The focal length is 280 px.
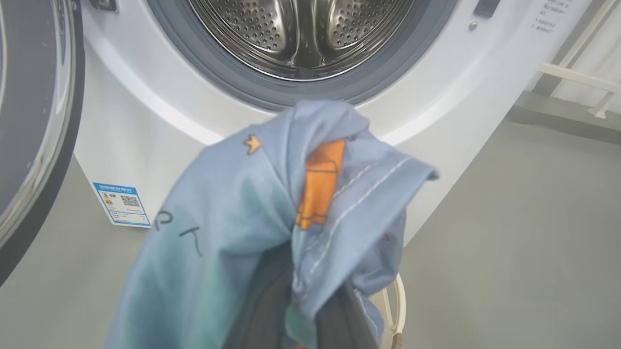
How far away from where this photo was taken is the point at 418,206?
19.35 inches

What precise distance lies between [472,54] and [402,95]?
89 mm

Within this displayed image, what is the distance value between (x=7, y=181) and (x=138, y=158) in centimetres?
25.0

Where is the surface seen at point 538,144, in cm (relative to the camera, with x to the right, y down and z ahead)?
(94.9, -12.7, 114.9)

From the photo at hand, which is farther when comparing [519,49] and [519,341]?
[519,341]

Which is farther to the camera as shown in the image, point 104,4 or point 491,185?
point 491,185

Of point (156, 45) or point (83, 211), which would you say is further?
point (83, 211)

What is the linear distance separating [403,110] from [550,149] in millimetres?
1135

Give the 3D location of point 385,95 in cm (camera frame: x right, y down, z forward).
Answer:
(9.9, -10.3, 37.2)

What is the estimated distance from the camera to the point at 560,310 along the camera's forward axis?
573 mm

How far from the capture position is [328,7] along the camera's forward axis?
33.3cm

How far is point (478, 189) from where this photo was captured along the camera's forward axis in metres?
0.840

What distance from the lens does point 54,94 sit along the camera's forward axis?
6.60 inches

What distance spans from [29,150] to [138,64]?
203mm

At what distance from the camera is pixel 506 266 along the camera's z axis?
634 millimetres

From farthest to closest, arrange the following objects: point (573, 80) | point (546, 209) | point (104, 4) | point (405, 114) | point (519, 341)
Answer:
point (573, 80) → point (546, 209) → point (519, 341) → point (405, 114) → point (104, 4)

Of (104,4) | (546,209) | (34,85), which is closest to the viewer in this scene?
(34,85)

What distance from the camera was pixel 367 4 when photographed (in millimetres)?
329

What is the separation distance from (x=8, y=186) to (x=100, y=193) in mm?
335

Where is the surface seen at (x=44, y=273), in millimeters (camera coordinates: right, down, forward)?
(-449, 167, 438)

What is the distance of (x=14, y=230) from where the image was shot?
0.149 m

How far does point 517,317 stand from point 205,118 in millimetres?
697

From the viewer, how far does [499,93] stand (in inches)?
13.91
